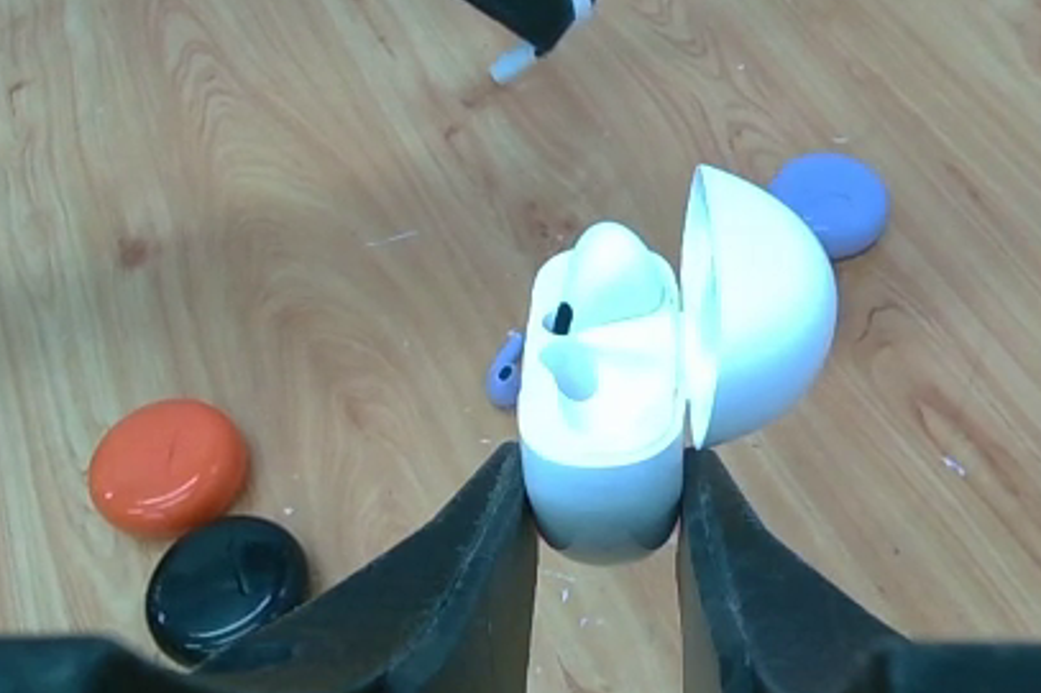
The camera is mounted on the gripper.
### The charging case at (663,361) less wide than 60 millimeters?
yes

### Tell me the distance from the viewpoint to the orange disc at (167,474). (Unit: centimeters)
32.3 centimeters

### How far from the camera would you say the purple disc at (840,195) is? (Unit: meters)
0.399 meters

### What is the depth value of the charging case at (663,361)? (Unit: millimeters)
125 millimeters

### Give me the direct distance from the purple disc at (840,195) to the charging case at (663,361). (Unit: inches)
11.5 inches

